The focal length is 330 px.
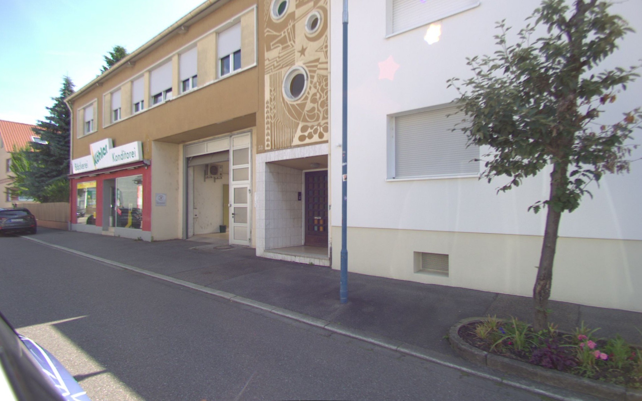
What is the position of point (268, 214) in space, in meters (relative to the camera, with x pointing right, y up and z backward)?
(-1.30, -0.39, -9.01)

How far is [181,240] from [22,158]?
74.4 ft

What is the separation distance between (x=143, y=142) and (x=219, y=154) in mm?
3695

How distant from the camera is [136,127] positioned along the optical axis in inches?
560

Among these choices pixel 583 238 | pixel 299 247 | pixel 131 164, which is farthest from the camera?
pixel 131 164

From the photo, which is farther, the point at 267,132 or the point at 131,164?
the point at 131,164

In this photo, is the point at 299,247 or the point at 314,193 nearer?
the point at 299,247

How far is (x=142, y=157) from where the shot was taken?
13723 millimetres

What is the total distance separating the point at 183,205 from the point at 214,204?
70.6 inches

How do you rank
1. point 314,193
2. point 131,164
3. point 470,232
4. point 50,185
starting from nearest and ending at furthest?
point 470,232 < point 314,193 < point 131,164 < point 50,185

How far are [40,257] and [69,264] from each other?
2098 mm

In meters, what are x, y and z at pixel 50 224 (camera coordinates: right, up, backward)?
(-17.89, -1.66, -22.51)

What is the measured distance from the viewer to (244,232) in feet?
37.0

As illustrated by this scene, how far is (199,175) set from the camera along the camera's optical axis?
14875 mm

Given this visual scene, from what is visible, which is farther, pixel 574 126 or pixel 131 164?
pixel 131 164

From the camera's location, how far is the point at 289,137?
27.9 feet

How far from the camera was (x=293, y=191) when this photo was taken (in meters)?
9.70

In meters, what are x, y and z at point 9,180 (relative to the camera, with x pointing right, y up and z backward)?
(-29.63, 1.77, -32.23)

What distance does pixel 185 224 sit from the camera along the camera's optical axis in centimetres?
1378

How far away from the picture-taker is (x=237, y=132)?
11.6 metres

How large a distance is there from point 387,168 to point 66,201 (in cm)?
2120

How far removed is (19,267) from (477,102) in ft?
34.7

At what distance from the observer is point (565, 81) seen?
124 inches
